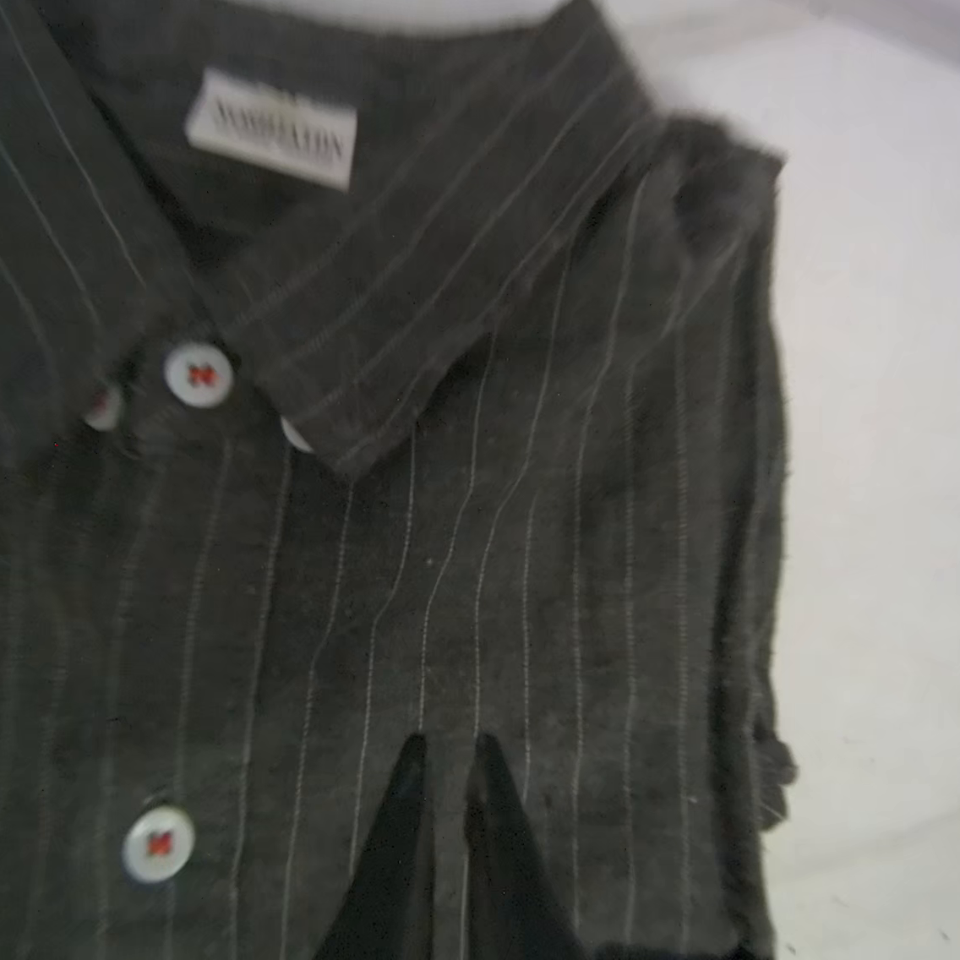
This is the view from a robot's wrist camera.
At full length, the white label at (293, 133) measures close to 3.4 cm.
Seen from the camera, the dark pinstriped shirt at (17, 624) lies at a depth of 11.1 cm.
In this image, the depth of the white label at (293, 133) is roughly 12.4 cm.
